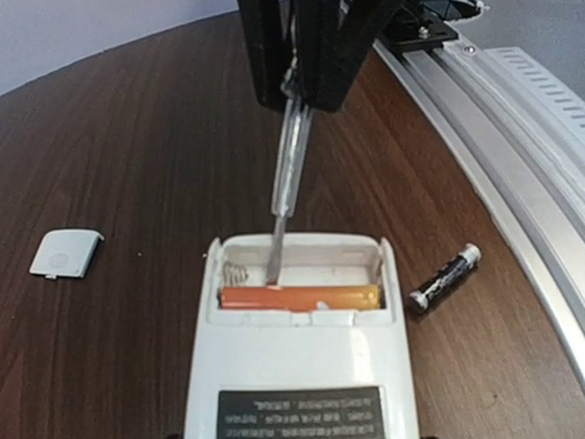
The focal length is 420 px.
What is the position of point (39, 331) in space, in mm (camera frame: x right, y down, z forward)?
(-145, 62, 207)

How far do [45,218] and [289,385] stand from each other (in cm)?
26.8

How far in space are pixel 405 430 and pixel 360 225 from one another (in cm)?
14.4

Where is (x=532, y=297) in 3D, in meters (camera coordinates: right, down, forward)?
(0.109, 0.035, 0.169)

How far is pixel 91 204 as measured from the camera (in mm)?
279

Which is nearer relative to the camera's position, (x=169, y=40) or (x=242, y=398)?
(x=242, y=398)

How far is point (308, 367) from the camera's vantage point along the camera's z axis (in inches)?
3.65

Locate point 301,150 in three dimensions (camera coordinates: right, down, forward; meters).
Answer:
(0.003, -0.020, 0.121)

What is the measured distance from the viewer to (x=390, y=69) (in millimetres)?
334

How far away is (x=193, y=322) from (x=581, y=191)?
22.4cm

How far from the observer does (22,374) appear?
0.19m

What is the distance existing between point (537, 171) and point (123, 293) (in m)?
0.25

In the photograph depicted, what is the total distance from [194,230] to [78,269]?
0.07 m

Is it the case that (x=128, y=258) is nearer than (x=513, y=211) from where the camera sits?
No

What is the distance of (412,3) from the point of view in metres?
0.38

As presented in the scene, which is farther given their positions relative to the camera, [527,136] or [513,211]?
[527,136]

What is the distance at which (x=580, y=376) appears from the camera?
139 mm

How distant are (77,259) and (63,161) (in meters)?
0.14

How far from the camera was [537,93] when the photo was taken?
0.28m

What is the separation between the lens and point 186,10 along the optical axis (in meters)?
0.56

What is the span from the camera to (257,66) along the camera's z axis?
118mm

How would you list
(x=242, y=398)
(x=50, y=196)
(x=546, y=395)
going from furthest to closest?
(x=50, y=196), (x=546, y=395), (x=242, y=398)

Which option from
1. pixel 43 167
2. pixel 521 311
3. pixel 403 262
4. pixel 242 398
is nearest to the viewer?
pixel 242 398
